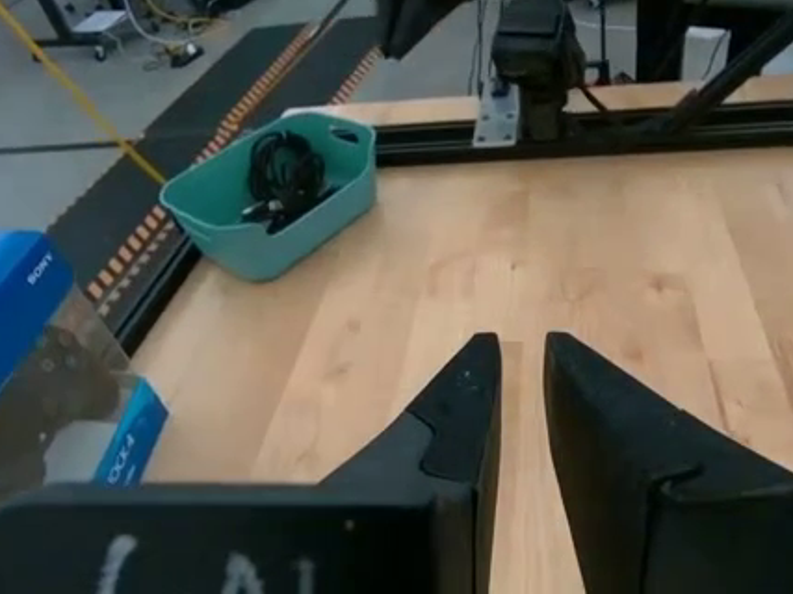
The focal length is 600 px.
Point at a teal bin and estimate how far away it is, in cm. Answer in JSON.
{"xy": [205, 193], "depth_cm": 62.6}
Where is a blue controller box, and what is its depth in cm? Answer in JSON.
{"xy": [10, 407], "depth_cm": 32.6}
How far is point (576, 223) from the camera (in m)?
0.595
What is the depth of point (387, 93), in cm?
288.5
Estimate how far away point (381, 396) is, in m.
0.463
